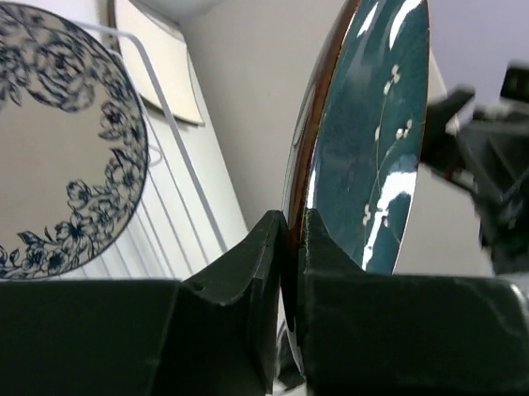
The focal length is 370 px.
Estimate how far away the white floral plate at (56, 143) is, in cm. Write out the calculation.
Physical size ≈ 18.9 cm
Opposite edges: (74, 24), (74, 269)
Size in pixels = 269 - 24 = 245 px
Distance = focal length × physical size / size in pixels = 370 × 18.9 / 245 = 28.5 cm
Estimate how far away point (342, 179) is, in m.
0.191
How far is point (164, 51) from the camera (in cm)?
75.2
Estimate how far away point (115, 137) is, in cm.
28.3
